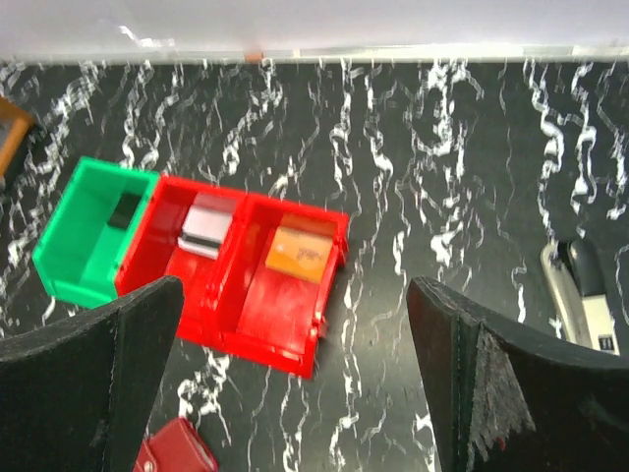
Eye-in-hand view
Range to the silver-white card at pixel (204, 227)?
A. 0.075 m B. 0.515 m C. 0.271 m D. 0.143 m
B.
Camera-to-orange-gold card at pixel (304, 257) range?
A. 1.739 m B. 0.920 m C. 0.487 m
C.
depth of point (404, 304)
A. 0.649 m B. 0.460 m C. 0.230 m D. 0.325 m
B.
